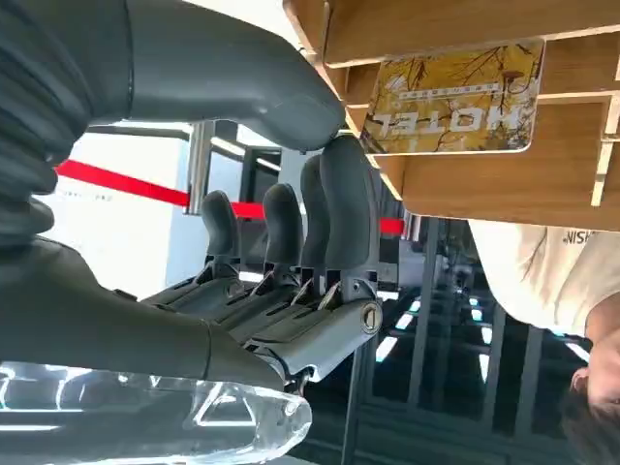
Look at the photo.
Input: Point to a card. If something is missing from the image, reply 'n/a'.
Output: x=454, y=97
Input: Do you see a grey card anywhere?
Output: nope
